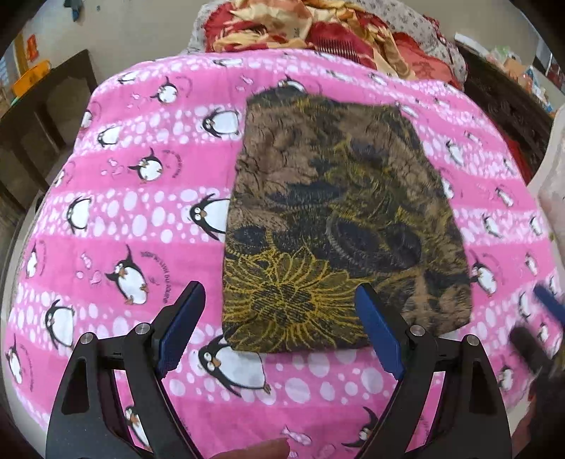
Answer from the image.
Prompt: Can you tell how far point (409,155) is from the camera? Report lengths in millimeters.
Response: ~211 mm

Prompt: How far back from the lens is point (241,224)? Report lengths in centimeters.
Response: ~17.9 cm

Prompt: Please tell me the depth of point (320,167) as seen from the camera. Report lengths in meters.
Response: ~0.203 m

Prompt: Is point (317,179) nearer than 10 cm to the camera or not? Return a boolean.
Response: false

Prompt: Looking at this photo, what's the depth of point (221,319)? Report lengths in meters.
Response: ~0.142 m

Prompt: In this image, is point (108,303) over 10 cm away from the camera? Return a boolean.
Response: true

